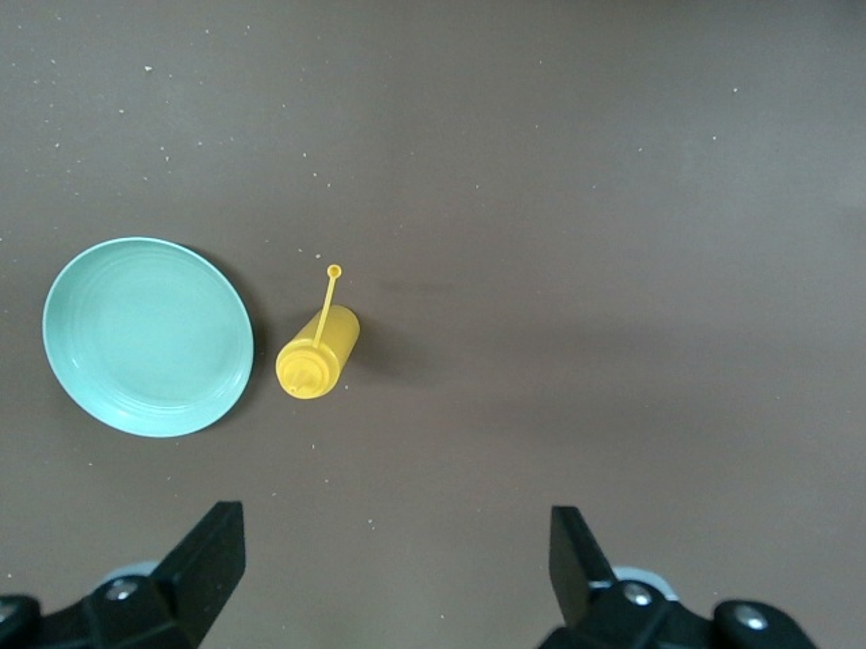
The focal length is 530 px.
<question>How distant is the yellow squeeze bottle at (317, 356) from the gripper fingertips?</question>
<answer>Roughly 23.8 centimetres.</answer>
